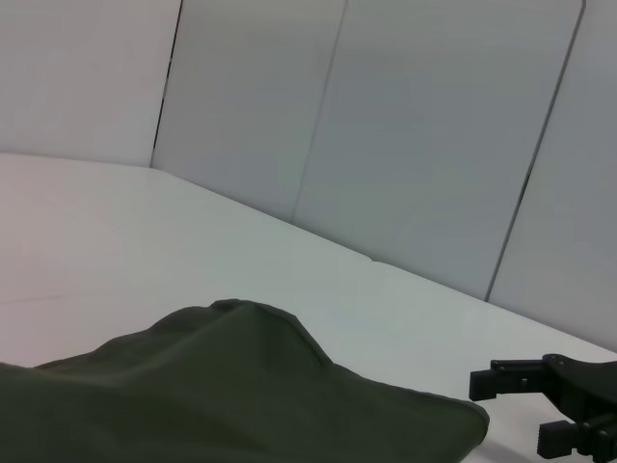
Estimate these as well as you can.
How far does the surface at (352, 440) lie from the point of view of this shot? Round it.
about 15 inches
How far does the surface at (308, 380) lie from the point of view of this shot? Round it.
about 18 inches
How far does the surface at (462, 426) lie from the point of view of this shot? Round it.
about 17 inches
